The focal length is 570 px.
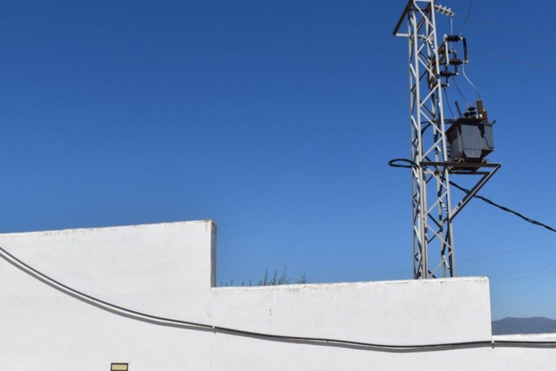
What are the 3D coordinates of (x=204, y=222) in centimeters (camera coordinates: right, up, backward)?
(-93, -47, -719)

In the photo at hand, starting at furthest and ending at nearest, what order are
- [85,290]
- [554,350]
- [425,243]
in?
[425,243] → [85,290] → [554,350]

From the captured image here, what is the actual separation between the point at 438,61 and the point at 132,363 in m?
6.75

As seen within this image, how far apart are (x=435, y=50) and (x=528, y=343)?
5.39 m

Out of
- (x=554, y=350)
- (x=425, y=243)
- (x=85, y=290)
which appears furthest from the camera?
(x=425, y=243)

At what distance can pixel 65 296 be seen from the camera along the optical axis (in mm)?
7478

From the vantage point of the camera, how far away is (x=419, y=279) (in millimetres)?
6911

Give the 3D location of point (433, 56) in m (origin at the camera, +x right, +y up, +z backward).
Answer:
(2.64, 2.19, -9.81)

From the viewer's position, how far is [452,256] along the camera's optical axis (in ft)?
28.5

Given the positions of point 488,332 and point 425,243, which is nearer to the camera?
point 488,332

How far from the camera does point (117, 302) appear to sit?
7.29 metres

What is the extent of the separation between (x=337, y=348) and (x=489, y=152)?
4.52 metres

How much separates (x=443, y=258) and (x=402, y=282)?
2555mm

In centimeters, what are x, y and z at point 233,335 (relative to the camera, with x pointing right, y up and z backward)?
(-54, -181, -687)

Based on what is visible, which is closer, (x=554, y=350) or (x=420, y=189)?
(x=554, y=350)

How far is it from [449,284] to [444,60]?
4795 mm

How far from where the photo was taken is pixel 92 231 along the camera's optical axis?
7.57 meters

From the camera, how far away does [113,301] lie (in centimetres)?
730

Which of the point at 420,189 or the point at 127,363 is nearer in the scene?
the point at 127,363

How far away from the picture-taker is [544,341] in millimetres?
6135

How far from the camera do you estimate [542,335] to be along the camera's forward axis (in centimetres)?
619

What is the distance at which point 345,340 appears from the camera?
6.58 m

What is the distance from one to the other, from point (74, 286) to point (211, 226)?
2059 mm
